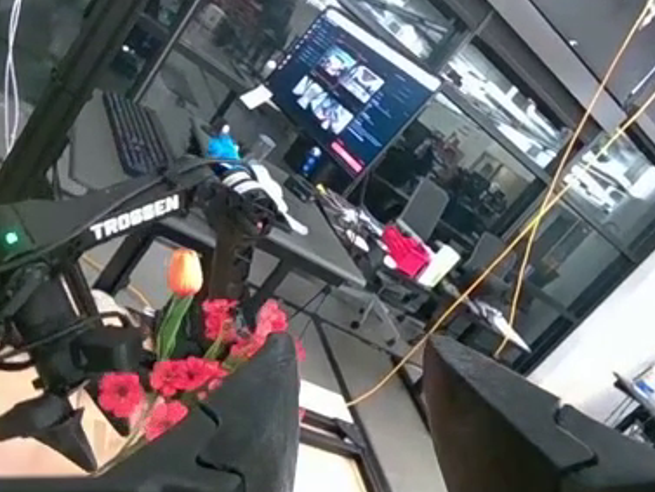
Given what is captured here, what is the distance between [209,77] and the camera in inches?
142.68

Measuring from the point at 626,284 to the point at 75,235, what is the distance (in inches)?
222.71

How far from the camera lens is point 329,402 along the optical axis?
1146 mm

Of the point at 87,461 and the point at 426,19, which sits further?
the point at 426,19

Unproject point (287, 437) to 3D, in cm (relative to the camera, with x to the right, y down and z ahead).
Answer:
(-0.6, 2.9, 8.5)

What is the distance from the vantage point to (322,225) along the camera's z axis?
1.707 m

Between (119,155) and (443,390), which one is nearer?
(443,390)

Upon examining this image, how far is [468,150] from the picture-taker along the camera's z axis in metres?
4.206

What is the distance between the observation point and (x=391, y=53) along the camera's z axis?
4.673 feet

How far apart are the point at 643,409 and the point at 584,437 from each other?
3897 millimetres

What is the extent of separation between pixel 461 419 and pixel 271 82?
1676 millimetres

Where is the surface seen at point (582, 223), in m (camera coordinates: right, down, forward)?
(2.215, -0.195, 4.919)

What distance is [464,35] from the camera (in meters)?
3.818

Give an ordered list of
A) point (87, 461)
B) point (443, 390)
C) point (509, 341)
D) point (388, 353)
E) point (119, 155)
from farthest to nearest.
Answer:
point (388, 353) → point (509, 341) → point (119, 155) → point (87, 461) → point (443, 390)

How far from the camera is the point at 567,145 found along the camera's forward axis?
433.2cm

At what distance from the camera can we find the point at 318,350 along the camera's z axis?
3.405m

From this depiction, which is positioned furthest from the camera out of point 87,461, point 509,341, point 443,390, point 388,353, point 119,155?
point 388,353

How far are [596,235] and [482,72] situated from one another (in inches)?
79.05

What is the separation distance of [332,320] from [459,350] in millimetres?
3811

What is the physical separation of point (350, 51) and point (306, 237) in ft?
1.681

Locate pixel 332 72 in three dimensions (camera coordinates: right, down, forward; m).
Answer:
(0.013, -0.469, 1.528)

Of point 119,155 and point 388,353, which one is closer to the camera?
point 119,155

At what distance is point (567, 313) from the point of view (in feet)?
17.460
